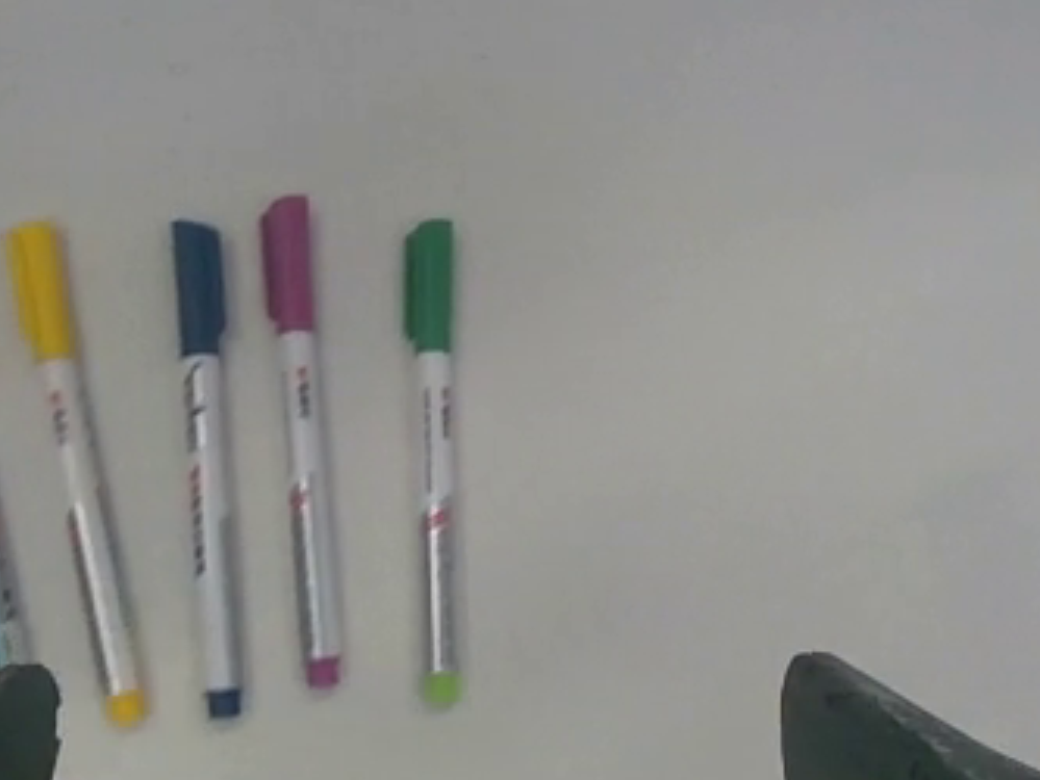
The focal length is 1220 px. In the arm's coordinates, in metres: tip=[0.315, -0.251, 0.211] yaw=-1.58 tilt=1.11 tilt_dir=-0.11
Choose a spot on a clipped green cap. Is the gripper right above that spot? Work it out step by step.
Clipped green cap: pixel (429, 244)
Where the gripper would land: (297, 756)
Error right in the picture ≈ 0.031 m
Error up in the picture ≈ 0.147 m
Picture right, in the arm's axes = (cos(yaw), sin(yaw)) = (cos(-1.58), sin(-1.58)) = (-0.009, -1.000)
Picture up, in the arm's axes = (-sin(yaw), cos(yaw)) = (1.000, -0.009)
Move = error right * picture right + error up * picture up = 0.031 * (-0.009, -1.000) + 0.147 * (1.000, -0.009) = (0.147, -0.032) m
Target = tip + move = (0.315, -0.251) + (0.147, -0.032) = (0.462, -0.283) m
Length of the move = sqrt(0.147^2 + (-0.032)^2) = 0.150 m
Lined up (within 0.02 m)? 0.150 >= 0.02, so no
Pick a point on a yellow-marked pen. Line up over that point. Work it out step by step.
Yellow-marked pen: pixel (35, 254)
Where the gripper would land: (297, 756)
Error right in the picture ≈ -0.078 m
Error up in the picture ≈ 0.132 m
Picture right, in the arm's axes = (cos(yaw), sin(yaw)) = (cos(-1.58), sin(-1.58)) = (-0.009, -1.000)
Picture up, in the arm's axes = (-sin(yaw), cos(yaw)) = (1.000, -0.009)
Move = error right * picture right + error up * picture up = -0.078 * (-0.009, -1.000) + 0.132 * (1.000, -0.009) = (0.133, 0.077) m
Target = tip + move = (0.315, -0.251) + (0.133, 0.077) = (0.448, -0.174) m
Length of the move = sqrt(0.133^2 + 0.077^2) = 0.154 m
Lined up before moving (within 0.02 m)? 0.154 >= 0.02, so no
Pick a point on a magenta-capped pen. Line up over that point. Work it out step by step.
Magenta-capped pen: pixel (285, 229)
Where the gripper would land: (297, 756)
Error right in the picture ≈ -0.011 m
Error up in the picture ≈ 0.148 m
Picture right, in the arm's axes = (cos(yaw), sin(yaw)) = (cos(-1.58), sin(-1.58)) = (-0.009, -1.000)
Picture up, in the arm's axes = (-sin(yaw), cos(yaw)) = (1.000, -0.009)
Move = error right * picture right + error up * picture up = -0.011 * (-0.009, -1.000) + 0.148 * (1.000, -0.009) = (0.148, 0.010) m
Target = tip + move = (0.315, -0.251) + (0.148, 0.010) = (0.463, -0.241) m
Length of the move = sqrt(0.148^2 + 0.010^2) = 0.148 m
Lined up before moving (within 0.02 m)? 0.148 >= 0.02, so no
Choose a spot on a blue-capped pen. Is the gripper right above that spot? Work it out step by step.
Blue-capped pen: pixel (195, 244)
Where the gripper would land: (297, 756)
Error right in the picture ≈ -0.036 m
Error up in the picture ≈ 0.140 m
Picture right, in the arm's axes = (cos(yaw), sin(yaw)) = (cos(-1.58), sin(-1.58)) = (-0.009, -1.000)
Picture up, in the arm's axes = (-sin(yaw), cos(yaw)) = (1.000, -0.009)
Move = error right * picture right + error up * picture up = -0.036 * (-0.009, -1.000) + 0.140 * (1.000, -0.009) = (0.140, 0.035) m
Target = tip + move = (0.315, -0.251) + (0.140, 0.035) = (0.455, -0.216) m
Length of the move = sqrt(0.140^2 + 0.035^2) = 0.144 m
Lined up (within 0.02 m)? 0.144 >= 0.02, so no
